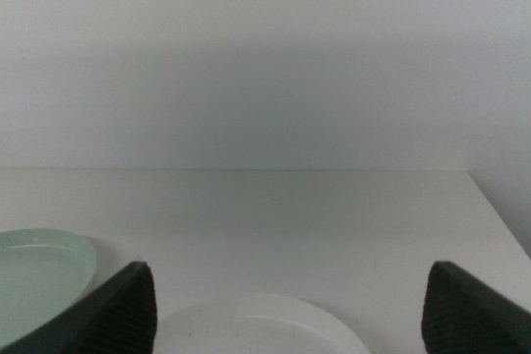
Straight-line range from the fingertips to the mint green bowl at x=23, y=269: 414 mm.
